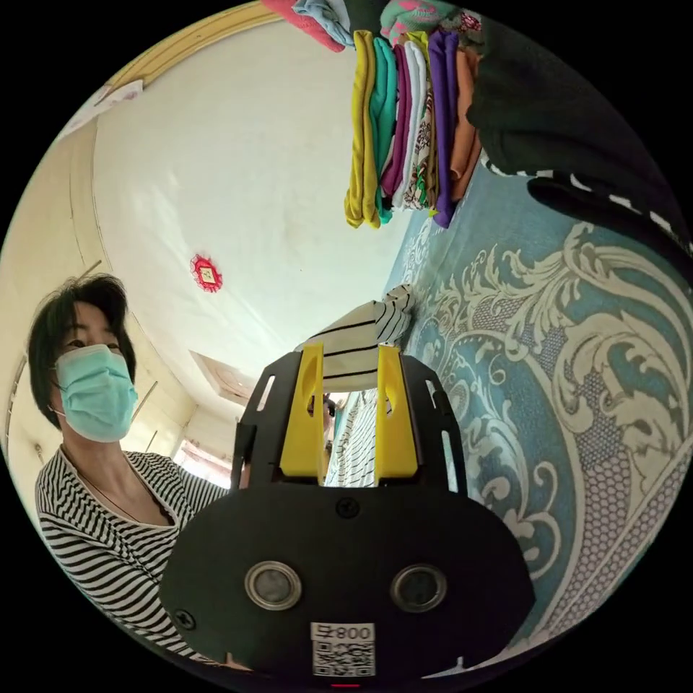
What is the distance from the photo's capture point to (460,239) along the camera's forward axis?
9.72 inches

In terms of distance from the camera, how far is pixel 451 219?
0.295m

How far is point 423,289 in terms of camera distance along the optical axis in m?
0.389
